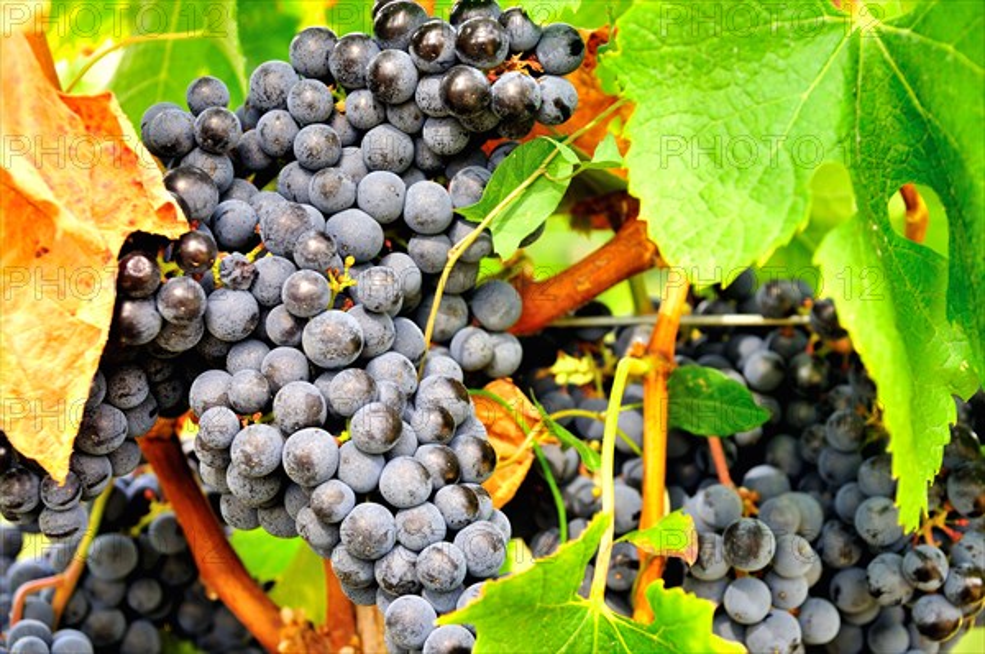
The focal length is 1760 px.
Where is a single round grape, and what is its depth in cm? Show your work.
Location: (332, 339)
Opposite edges: (302, 344), (361, 336)
Apparent size = √((361 - 302)² + (344 - 336)²) = 60 px
Real size ≈ 1.4 cm
Distance from the camera = focal length × real size / apparent size = 1760 × 1.4 / 60 = 41.1 cm
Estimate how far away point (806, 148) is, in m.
0.418
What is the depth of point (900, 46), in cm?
41.8
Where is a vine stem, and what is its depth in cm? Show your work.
Location: (657, 431)
Opposite edges: (641, 621), (670, 280)
Apparent size = √((670 - 641)² + (621 - 280)²) = 342 px
Real size ≈ 9.3 cm
Distance from the camera = focal length × real size / apparent size = 1760 × 9.3 / 342 = 47.9 cm
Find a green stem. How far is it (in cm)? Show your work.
Location: (490, 222)
Opposite edges: (421, 367), (621, 101)
Apparent size = √((621 - 421)² + (367 - 101)²) = 333 px
Real size ≈ 8.2 cm
Distance from the camera = focal length × real size / apparent size = 1760 × 8.2 / 333 = 43.3 cm
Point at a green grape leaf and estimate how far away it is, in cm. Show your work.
Location: (902, 345)
Opposite edges: (862, 221), (918, 523)
Apparent size = √((918 - 862)² + (523 - 221)²) = 307 px
Real size ≈ 7.2 cm
Distance from the camera = focal length × real size / apparent size = 1760 × 7.2 / 307 = 41.3 cm
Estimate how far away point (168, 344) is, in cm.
39.8
